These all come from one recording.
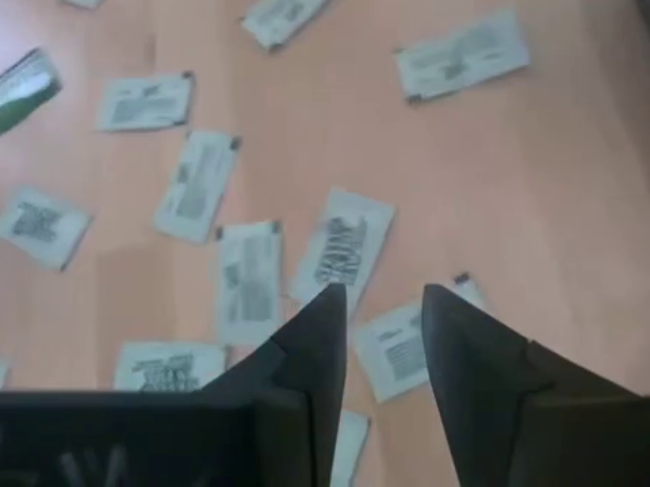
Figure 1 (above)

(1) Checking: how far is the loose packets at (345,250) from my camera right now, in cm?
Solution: 21.6 cm.
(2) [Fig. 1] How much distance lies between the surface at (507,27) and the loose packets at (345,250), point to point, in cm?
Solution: My estimate is 14.1 cm.
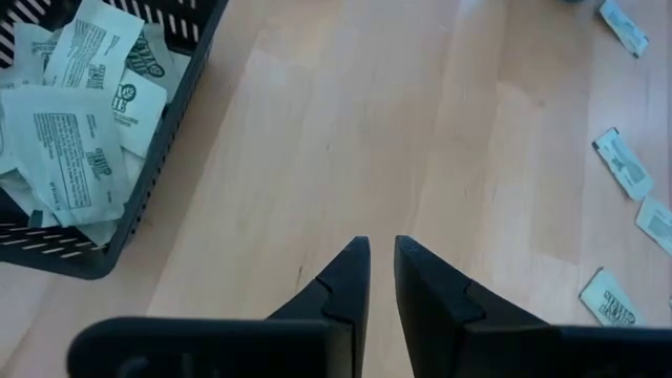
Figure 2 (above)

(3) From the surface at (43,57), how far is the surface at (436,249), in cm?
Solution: Estimated: 24.5 cm.
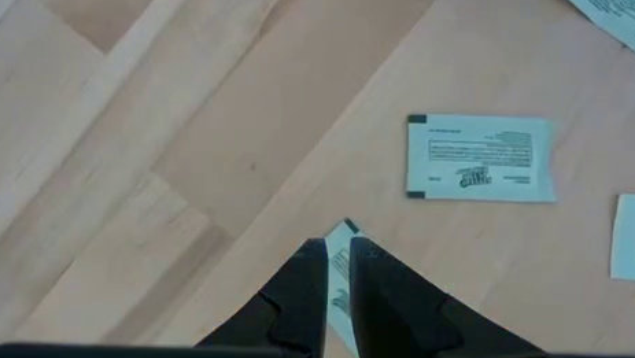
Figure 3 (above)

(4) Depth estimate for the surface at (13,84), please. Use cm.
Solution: 17.8 cm.
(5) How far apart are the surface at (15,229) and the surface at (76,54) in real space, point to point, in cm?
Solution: Best guess: 7.8 cm.
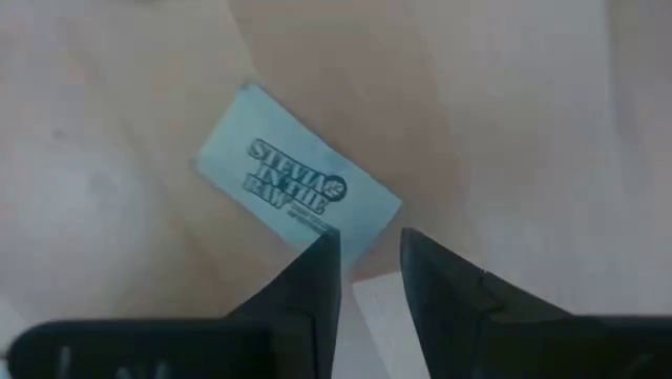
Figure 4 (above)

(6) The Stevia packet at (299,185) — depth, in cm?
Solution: Its depth is about 11.1 cm.
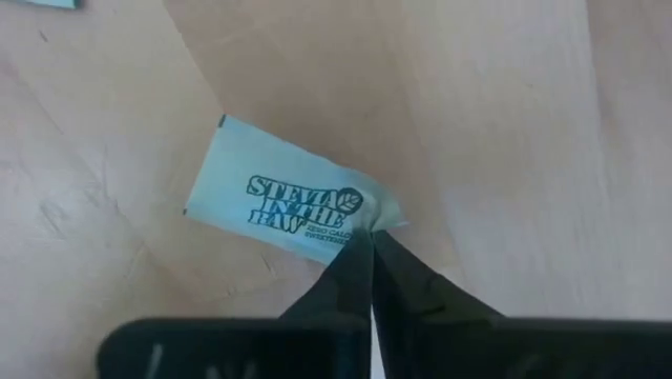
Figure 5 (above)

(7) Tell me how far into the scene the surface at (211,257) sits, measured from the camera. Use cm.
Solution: It's about 11.2 cm away.
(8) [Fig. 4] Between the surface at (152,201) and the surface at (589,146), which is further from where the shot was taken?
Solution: That would be the surface at (152,201).
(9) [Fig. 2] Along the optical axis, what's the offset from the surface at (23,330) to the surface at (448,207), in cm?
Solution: Roughly 7.7 cm.
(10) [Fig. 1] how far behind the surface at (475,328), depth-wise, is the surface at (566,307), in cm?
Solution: Something like 10.6 cm.
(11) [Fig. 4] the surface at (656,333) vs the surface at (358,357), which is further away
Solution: The surface at (358,357).
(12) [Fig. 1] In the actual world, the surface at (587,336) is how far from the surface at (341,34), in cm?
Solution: 19.7 cm or so.
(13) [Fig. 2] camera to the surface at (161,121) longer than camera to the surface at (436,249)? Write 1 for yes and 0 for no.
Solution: 0
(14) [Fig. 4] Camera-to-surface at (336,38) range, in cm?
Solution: It's about 9.4 cm away.
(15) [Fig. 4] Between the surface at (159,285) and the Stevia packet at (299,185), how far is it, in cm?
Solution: I'd say 7.3 cm.
